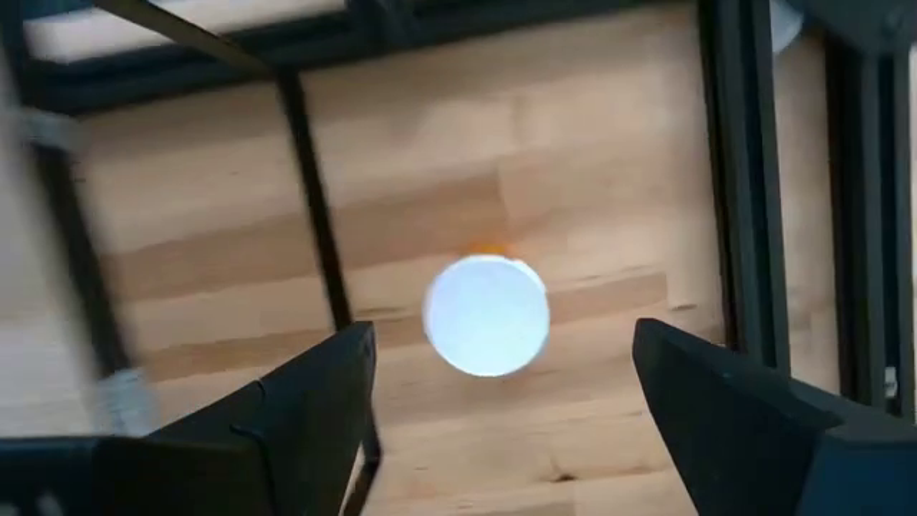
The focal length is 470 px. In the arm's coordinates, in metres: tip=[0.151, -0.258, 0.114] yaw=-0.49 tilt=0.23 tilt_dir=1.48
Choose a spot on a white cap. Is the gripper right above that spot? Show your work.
White cap: at (485, 303)
Where the gripper would land: (509, 286)
Error right in the picture ≈ -0.008 m
Error up in the picture ≈ -0.006 m
Picture right, in the arm's axes = (cos(yaw), sin(yaw)) = (cos(-0.49), sin(-0.49)) = (0.882, -0.471)
Picture up, in the arm's axes = (-sin(yaw), cos(yaw)) = (0.471, 0.882)
Move = error right × picture right + error up × picture up = -0.008 × (0.882, -0.471) + (-0.006) × (0.471, 0.882) = (-0.010, -0.002) m
Target = tip + move = (0.151, -0.258) + (-0.010, -0.002) = (0.141, -0.260) m
Length of the move = √((-0.010)² + (-0.002)²) = 0.010 m
Lined up (within 0.02 m)? 0.010 < 0.02, so yes
